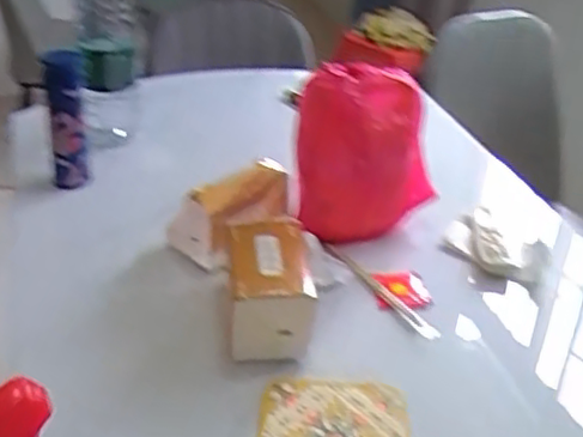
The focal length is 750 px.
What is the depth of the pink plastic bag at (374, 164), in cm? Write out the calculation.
Edge pixels: (362, 62), (362, 241)
Actual span ≈ 23.5 cm
Apparent span = 241 - 62 = 179 px
Depth = focal length * actual span / apparent span = 750 * 23.5 / 179 = 98.5 cm
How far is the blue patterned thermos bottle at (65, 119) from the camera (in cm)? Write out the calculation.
Edge pixels: (61, 49), (71, 189)
Actual span ≈ 19.5 cm
Apparent span = sqrt((71 - 61)^2 + (189 - 49)^2) = 140 px
Depth = focal length * actual span / apparent span = 750 * 19.5 / 140 = 104.5 cm
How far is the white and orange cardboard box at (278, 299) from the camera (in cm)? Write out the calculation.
Edge pixels: (272, 220), (273, 361)
Actual span ≈ 16.0 cm
Apparent span = sqrt((273 - 272)^2 + (361 - 220)^2) = 141 px
Depth = focal length * actual span / apparent span = 750 * 16.0 / 141 = 85.1 cm
